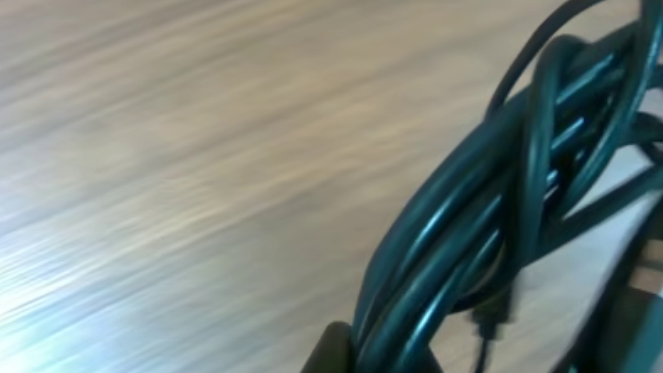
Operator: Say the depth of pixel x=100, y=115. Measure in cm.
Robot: About 37 centimetres.
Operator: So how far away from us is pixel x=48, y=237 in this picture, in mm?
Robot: About 349 millimetres.
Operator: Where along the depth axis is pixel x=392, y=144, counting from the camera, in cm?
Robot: About 38 centimetres.
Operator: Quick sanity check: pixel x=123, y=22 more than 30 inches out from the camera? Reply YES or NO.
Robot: NO.
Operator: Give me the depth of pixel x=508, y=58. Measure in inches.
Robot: About 16 inches.
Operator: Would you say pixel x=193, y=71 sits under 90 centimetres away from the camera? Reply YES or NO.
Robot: YES.
